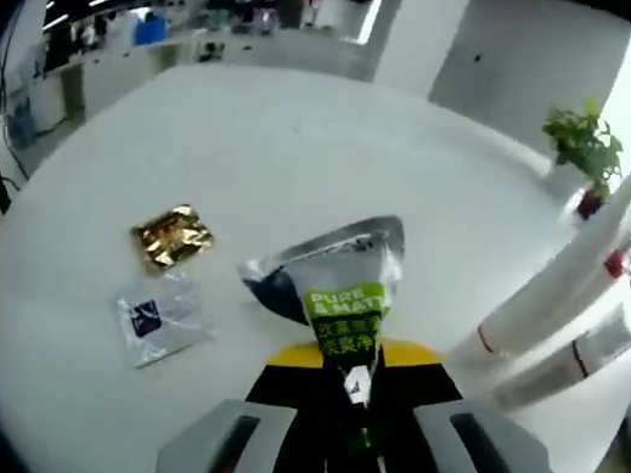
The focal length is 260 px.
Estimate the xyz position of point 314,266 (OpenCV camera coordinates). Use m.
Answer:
(-0.001, 0.016, 0.140)

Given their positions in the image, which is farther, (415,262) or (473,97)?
(473,97)

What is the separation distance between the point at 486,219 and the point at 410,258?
18.8 centimetres

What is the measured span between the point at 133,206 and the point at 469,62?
3.26 metres

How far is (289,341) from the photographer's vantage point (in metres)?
0.16

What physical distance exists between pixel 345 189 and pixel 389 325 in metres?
0.17

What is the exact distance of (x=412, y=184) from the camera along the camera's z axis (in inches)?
13.16

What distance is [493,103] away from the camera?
1996 millimetres

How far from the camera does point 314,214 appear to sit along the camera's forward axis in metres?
0.25

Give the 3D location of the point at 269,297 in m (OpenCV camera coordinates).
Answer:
(-0.026, 0.033, 0.137)

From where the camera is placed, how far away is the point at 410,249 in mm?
239

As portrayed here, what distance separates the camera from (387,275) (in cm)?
13.2

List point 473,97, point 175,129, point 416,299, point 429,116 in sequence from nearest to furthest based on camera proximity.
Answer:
point 416,299 → point 175,129 → point 429,116 → point 473,97

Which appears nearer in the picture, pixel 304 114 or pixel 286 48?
pixel 304 114

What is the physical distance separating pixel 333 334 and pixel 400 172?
30.3 cm

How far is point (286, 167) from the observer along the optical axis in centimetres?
29.9

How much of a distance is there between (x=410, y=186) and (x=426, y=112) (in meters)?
0.56

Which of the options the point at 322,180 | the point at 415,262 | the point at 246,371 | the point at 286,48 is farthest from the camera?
the point at 286,48

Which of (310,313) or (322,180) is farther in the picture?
(322,180)

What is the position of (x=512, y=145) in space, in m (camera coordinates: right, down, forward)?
(0.873, -0.413, 0.856)

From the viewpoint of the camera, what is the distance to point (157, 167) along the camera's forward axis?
10.17 inches

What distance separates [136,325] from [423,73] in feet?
9.67

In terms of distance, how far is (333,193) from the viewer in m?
0.28
